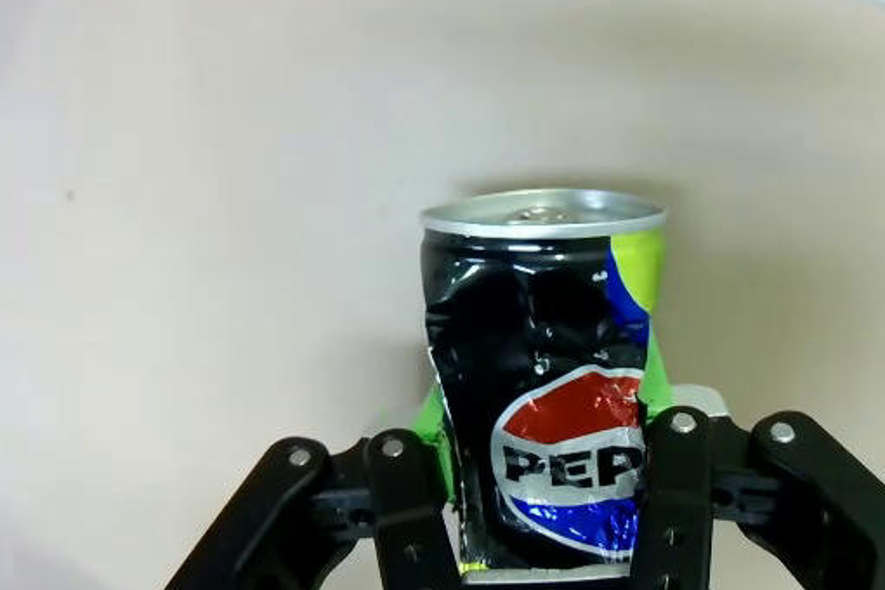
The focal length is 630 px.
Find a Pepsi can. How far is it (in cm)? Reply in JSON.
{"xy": [540, 280], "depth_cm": 11.5}
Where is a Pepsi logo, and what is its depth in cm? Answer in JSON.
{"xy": [568, 450], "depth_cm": 11.5}
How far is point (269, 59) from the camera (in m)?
0.16
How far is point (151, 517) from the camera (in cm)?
18.3
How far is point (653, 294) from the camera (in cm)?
12.2
